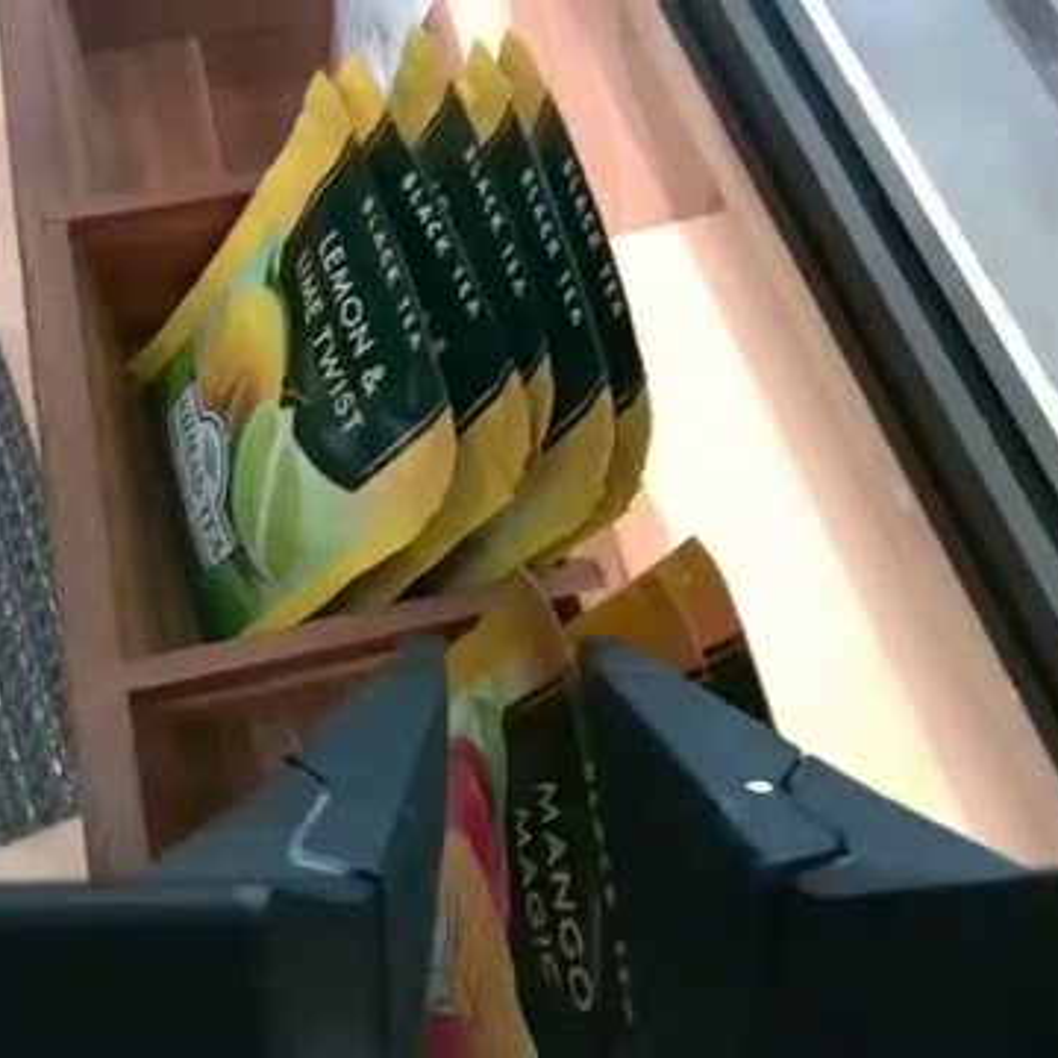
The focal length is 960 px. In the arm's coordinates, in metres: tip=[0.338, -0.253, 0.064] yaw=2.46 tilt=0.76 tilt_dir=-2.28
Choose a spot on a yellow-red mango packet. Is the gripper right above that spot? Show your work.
Yellow-red mango packet: at (515, 839)
Spot straight below the gripper: (533, 691)
Gap right in the picture ~ -0.002 m
Gap up in the picture ~ -0.015 m
Picture right, in the arm's axes = (cos(yaw), sin(yaw)) = (cos(2.46), sin(2.46)) = (-0.777, 0.630)
Picture up, in the arm's axes = (-sin(yaw), cos(yaw)) = (-0.630, -0.777)
Move = gap right * picture right + gap up * picture up = -0.002 * (-0.777, 0.630) + (-0.015) * (-0.630, -0.777) = (0.011, 0.010) m
New position = tip + move = (0.338, -0.253) + (0.011, 0.010) = (0.349, -0.243) m
Distance to move = sqrt(0.011**2 + 0.010**2) = 0.015 m
Lined up (within 0.02 m)? 0.015 < 0.02, so yes
